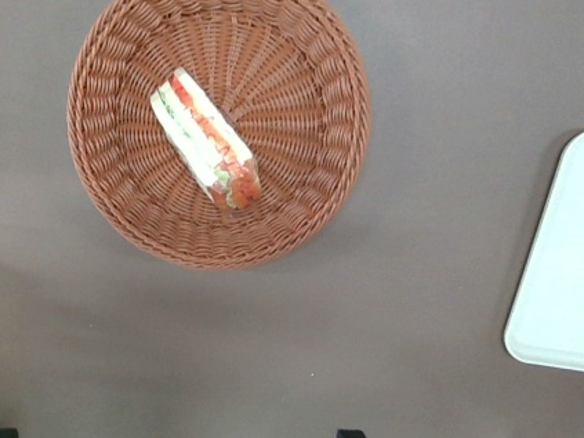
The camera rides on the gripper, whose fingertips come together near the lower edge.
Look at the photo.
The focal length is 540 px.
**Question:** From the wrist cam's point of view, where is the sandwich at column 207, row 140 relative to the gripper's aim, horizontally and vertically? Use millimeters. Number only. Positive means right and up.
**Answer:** +2, +110

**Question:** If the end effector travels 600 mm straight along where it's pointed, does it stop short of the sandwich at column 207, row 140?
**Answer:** No

